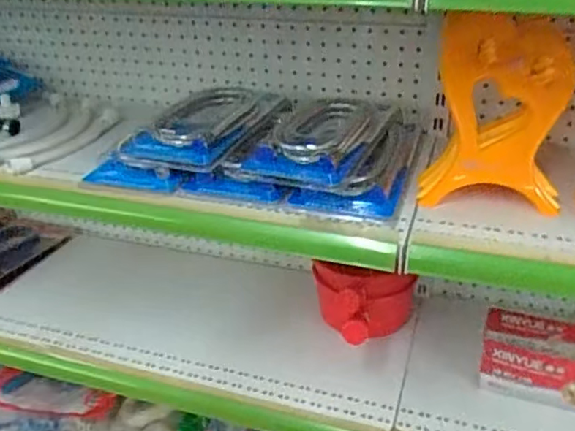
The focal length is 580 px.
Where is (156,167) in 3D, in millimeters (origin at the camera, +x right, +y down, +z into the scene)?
(-180, -66, 800)

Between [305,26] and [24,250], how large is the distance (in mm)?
814

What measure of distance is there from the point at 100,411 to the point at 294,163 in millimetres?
804

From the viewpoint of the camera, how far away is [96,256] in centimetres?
136.9

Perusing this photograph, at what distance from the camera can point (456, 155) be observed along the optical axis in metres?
0.715

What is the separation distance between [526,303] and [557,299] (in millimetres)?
54

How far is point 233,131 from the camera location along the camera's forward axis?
2.805 feet

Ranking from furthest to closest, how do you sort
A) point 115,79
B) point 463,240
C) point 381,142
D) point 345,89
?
1. point 115,79
2. point 345,89
3. point 381,142
4. point 463,240

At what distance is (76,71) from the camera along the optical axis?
121.9 centimetres

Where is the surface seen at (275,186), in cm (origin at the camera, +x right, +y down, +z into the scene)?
(-1.6, -3.8, 74.7)

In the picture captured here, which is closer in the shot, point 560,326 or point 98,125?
point 560,326

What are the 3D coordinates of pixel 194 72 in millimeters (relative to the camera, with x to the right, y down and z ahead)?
(-174, -270, 1085)

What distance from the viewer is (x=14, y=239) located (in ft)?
4.449

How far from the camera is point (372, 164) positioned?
76.8cm

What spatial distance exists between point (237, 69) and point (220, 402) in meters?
0.577

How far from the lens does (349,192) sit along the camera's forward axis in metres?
0.728

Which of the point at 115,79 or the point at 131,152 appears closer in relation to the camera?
the point at 131,152

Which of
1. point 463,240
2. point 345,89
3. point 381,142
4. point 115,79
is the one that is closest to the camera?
point 463,240

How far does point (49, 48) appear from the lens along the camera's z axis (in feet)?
3.947

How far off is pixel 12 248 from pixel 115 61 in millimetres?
505

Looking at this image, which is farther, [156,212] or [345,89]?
[345,89]

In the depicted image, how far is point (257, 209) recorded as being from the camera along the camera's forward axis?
2.400ft

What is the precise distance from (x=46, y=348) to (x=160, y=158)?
460 millimetres
